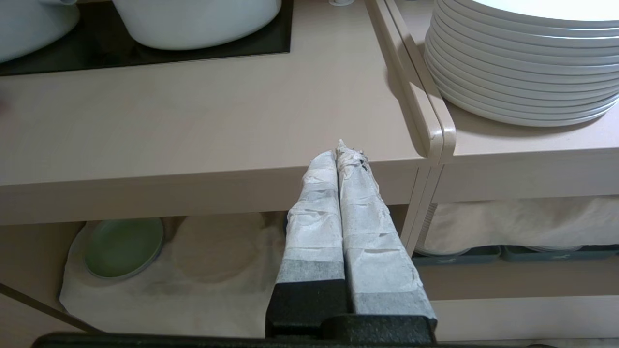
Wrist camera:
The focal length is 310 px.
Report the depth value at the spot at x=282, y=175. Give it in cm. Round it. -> 35
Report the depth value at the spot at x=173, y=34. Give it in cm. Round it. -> 51
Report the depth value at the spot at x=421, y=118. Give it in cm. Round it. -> 35
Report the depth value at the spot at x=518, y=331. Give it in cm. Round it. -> 86
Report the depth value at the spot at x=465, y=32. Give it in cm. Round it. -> 32
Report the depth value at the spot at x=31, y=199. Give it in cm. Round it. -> 38
